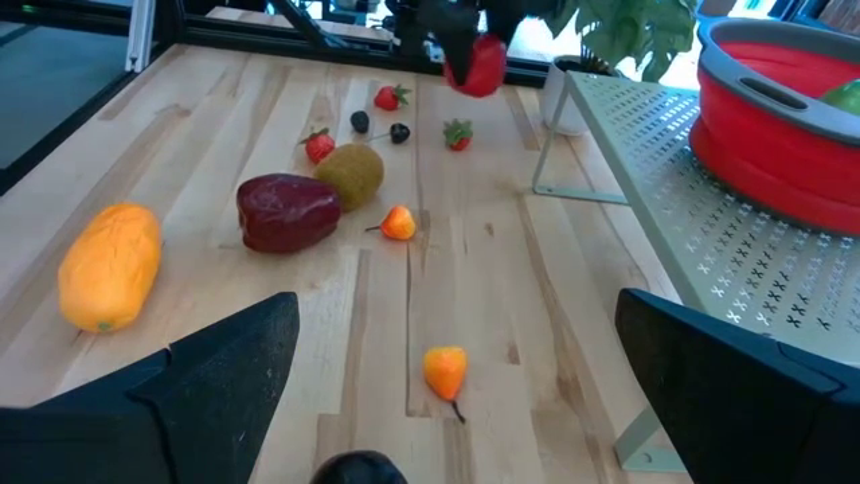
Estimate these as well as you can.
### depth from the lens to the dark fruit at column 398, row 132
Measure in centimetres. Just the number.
52.9

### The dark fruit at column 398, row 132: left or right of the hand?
left

